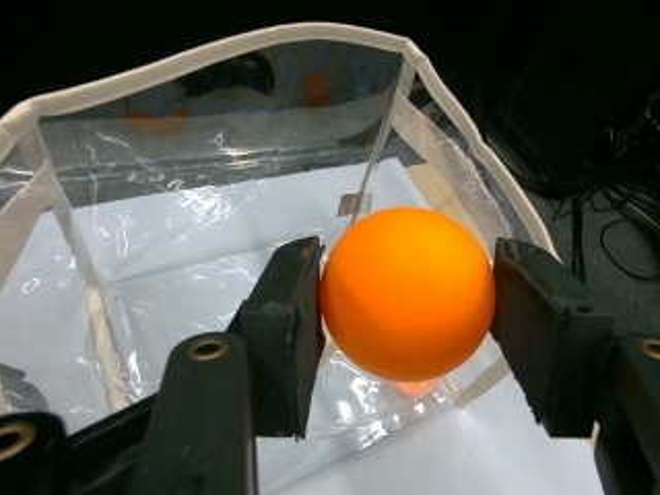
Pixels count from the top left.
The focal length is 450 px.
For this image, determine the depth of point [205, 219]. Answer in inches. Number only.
17.1
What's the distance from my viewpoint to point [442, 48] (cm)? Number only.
124.1
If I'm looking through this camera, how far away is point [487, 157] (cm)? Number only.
24.1
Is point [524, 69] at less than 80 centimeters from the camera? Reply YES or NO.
NO
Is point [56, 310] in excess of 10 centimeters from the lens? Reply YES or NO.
YES
